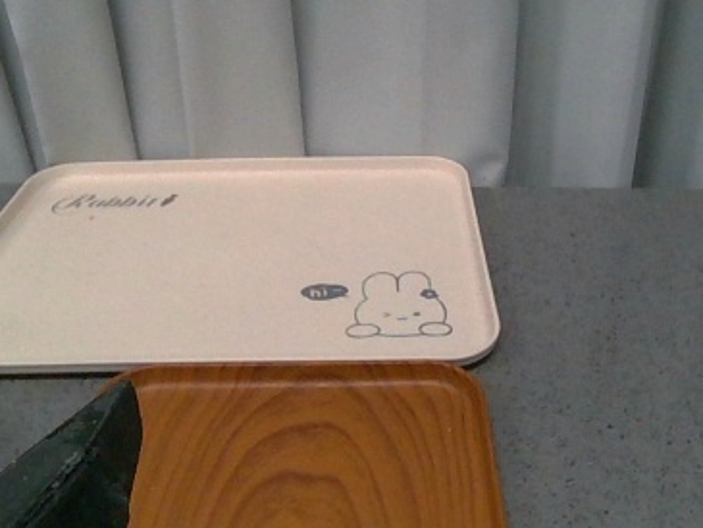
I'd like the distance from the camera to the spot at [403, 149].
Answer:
~66.8 cm
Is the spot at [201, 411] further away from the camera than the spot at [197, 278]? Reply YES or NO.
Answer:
NO
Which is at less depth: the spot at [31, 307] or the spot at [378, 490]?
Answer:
the spot at [378, 490]
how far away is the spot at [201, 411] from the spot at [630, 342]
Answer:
~26.5 cm
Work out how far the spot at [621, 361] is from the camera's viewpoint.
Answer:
~46.6 cm
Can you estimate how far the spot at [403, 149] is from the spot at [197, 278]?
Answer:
~22.3 cm
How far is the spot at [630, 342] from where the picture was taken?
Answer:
~47.9 cm
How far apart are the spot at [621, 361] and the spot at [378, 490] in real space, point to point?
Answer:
~17.8 cm
